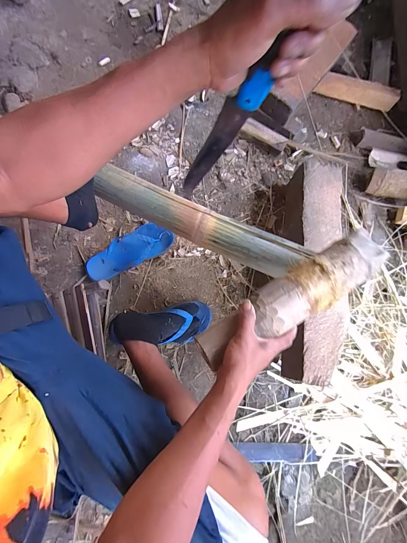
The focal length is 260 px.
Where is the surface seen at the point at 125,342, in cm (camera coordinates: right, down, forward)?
(-18.2, 15.7, 57.7)

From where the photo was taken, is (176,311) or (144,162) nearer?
(176,311)

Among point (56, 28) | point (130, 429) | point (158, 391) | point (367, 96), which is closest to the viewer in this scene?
point (130, 429)

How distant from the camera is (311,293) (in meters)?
0.448

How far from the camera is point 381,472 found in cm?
72.5

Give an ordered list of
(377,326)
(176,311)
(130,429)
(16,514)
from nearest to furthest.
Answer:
(16,514) → (130,429) → (176,311) → (377,326)

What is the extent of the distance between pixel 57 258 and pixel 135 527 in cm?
65.8

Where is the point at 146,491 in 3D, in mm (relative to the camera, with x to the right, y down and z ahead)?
(-69, 255, 303)

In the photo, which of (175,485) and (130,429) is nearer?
(175,485)

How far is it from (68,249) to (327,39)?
3.538ft

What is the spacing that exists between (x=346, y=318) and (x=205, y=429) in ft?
1.462

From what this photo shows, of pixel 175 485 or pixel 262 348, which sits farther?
pixel 262 348

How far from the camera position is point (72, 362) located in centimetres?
39.3

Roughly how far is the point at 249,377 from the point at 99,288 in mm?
371

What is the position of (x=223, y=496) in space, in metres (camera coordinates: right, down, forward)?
(0.023, 0.314, 0.375)

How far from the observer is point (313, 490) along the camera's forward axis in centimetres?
70.6

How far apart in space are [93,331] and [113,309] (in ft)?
0.554

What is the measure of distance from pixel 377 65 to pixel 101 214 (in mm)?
1261

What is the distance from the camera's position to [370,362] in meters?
0.761

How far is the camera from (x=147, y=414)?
413mm

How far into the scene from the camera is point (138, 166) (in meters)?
0.841

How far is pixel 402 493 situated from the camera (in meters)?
0.690

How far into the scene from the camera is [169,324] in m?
0.639
